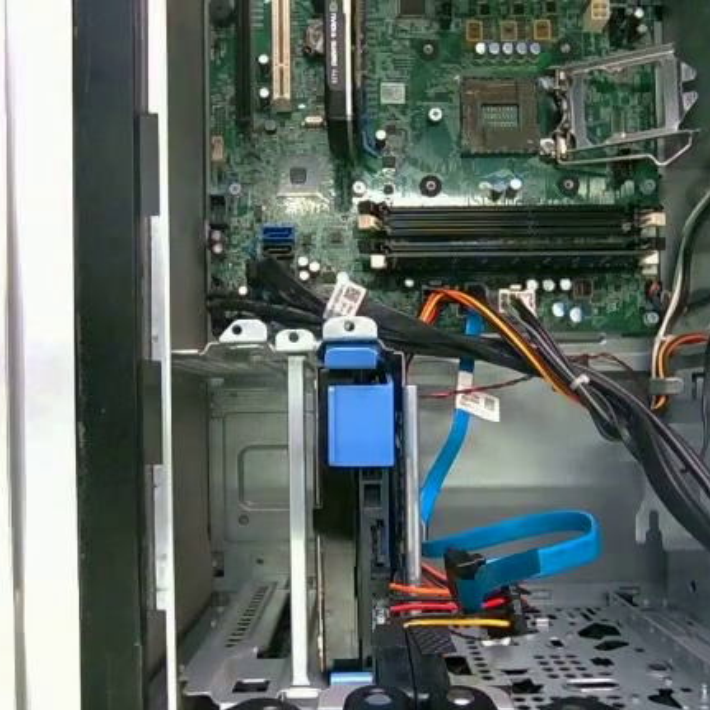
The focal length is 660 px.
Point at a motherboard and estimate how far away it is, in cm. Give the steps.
Location: (399, 140)
Opposite edges: (211, 167), (658, 167)
Apparent span = 658 - 211 = 447 px
Physical span: about 24.2 cm
Depth = focal length * physical span / apparent span = 660 * 24.2 / 447 = 35.7 cm
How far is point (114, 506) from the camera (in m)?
0.19
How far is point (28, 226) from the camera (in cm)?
37.0
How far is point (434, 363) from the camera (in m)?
0.31
